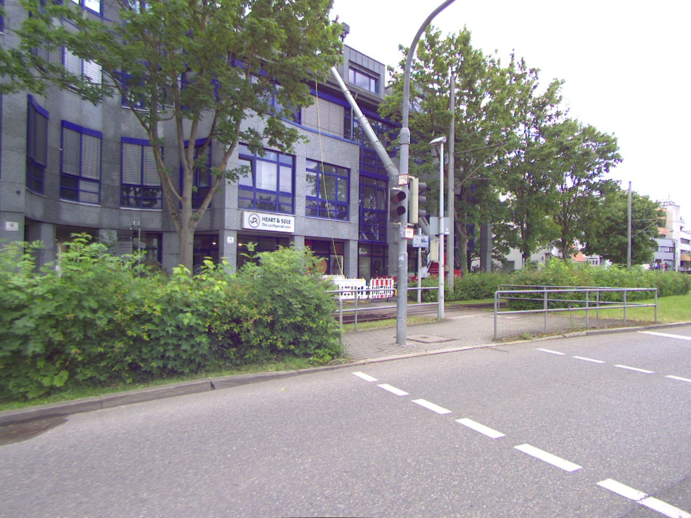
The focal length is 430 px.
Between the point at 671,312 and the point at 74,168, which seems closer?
the point at 671,312

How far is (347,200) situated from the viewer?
23.0 m

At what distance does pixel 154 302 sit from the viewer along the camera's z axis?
531 cm

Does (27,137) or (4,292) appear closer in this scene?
(4,292)

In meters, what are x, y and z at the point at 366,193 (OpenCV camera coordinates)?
(1.36, -4.08, 27.80)

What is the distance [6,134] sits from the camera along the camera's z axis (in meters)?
12.6

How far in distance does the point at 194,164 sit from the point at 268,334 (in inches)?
330

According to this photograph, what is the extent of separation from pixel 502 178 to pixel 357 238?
8.69m

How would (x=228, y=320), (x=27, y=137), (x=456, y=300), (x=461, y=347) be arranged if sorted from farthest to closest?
1. (x=456, y=300)
2. (x=27, y=137)
3. (x=461, y=347)
4. (x=228, y=320)

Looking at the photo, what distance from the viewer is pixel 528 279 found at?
15.3m

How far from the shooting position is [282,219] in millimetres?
19651

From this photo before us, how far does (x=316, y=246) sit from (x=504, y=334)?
1626cm

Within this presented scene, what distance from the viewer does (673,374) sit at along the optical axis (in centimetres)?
653

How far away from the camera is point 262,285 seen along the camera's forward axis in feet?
21.2

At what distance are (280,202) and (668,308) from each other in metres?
15.9

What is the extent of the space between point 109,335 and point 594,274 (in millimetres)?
19020

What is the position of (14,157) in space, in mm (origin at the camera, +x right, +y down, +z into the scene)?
(-10171, -3008, 12683)

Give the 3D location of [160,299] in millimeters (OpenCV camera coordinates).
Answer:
(-2320, 487, 5223)

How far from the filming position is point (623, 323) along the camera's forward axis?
11.9 m

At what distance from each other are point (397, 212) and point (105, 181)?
1513cm

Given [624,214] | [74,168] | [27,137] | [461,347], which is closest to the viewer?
[461,347]

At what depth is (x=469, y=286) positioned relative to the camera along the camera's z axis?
21.5m
